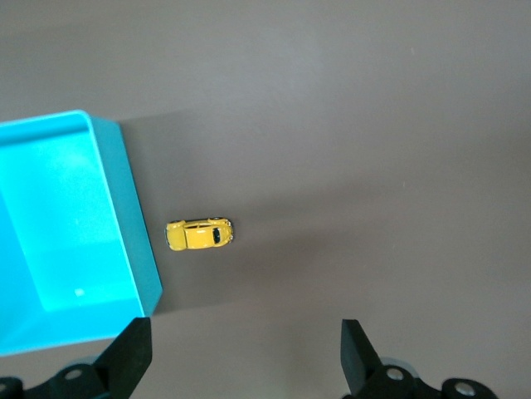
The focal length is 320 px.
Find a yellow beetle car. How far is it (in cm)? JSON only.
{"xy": [202, 233], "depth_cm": 50.9}
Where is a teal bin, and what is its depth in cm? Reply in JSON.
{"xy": [78, 268], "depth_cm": 55.9}
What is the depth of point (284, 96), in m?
0.49
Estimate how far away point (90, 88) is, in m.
0.49
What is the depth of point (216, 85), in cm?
49.1
